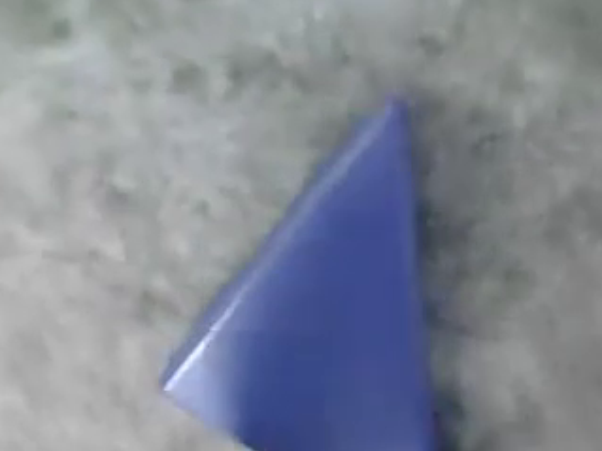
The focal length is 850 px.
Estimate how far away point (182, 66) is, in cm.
9.4
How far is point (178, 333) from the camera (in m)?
0.113
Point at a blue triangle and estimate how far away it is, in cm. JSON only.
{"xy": [321, 363], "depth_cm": 11.0}
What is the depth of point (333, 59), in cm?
9.3
